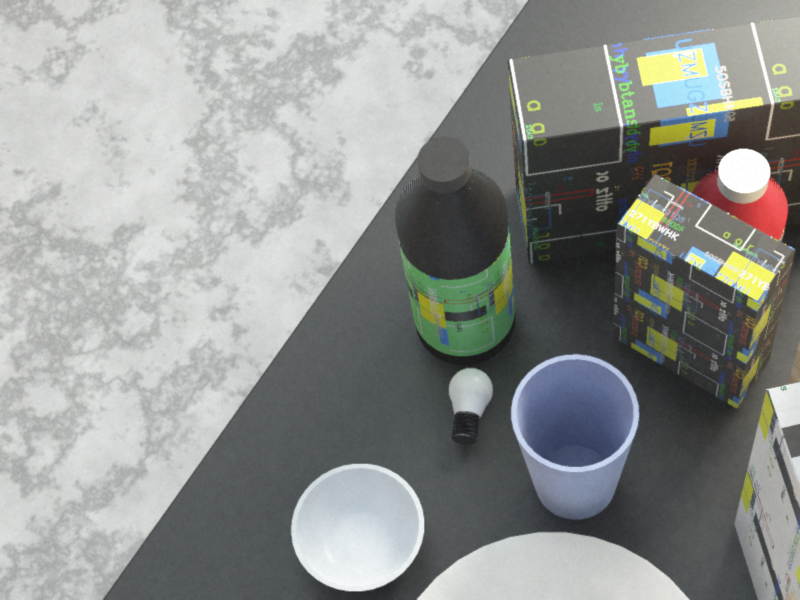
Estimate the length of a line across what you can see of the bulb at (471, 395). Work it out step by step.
True size ≈ 4.9 cm
Edges: (471, 368), (471, 444)
Apparent size = 444 - 368 = 76 px
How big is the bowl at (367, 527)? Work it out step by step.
True size ≈ 8.3 cm
Edges: (292, 527), (423, 527)
Apparent size = 423 - 292 = 131 px
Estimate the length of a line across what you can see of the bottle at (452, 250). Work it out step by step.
True size ≈ 6.5 cm
Edges: (402, 257), (509, 244)
Apparent size = √((509 - 402)² + (257 - 244)²) = 108 px
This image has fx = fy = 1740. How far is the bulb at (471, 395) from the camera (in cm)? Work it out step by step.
Depth = focal length · true size / apparent size = 1740 · 4.9 / 76 = 112.2 cm
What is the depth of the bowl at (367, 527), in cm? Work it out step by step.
Depth = focal length · true size / apparent size = 1740 · 8.3 / 131 = 110.2 cm
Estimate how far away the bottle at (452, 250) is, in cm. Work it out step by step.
Depth = focal length · true size / apparent size = 1740 · 6.5 / 108 = 104.7 cm
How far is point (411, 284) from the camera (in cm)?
109.1
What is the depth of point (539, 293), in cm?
118.1
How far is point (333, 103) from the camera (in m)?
2.272
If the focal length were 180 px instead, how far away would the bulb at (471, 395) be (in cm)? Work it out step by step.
Depth = focal length · true size / apparent size = 180 · 4.9 / 76 = 11.6 cm
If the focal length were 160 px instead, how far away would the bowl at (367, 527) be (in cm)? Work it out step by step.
Depth = focal length · true size / apparent size = 160 · 8.3 / 131 = 10.1 cm
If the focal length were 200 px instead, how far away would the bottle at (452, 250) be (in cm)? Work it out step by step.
Depth = focal length · true size / apparent size = 200 · 6.5 / 108 = 12.0 cm
